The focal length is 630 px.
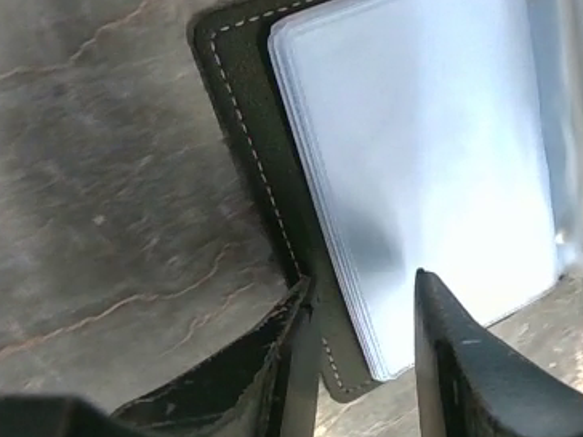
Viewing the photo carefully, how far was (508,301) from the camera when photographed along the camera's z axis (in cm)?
17.3

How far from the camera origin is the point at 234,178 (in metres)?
0.139

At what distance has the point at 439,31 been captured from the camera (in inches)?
5.44

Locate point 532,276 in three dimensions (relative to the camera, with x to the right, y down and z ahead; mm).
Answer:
(69, 17, 174)

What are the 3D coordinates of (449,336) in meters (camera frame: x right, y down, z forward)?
(0.026, 0.020, 0.101)

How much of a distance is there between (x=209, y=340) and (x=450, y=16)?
0.305ft

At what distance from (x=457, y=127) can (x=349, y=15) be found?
3.9cm

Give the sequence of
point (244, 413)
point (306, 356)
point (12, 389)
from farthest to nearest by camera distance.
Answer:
1. point (12, 389)
2. point (306, 356)
3. point (244, 413)

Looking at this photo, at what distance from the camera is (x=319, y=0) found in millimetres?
129

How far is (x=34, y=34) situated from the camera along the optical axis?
0.383ft

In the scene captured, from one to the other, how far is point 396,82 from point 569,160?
2.24 inches

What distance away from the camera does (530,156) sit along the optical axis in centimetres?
15.9

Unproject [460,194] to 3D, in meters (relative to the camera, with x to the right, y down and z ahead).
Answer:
(0.043, -0.006, 0.154)

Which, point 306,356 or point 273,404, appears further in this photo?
point 306,356

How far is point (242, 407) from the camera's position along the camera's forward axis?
0.248ft

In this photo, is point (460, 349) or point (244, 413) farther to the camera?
point (460, 349)

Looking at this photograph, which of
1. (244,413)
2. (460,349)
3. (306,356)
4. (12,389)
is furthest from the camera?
(12,389)

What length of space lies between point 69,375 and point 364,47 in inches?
3.71

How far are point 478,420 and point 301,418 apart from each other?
0.048 meters

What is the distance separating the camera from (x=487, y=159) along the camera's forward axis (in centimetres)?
15.4

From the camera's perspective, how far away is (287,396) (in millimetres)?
91

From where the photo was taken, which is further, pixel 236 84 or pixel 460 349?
pixel 236 84

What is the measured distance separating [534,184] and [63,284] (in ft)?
0.383
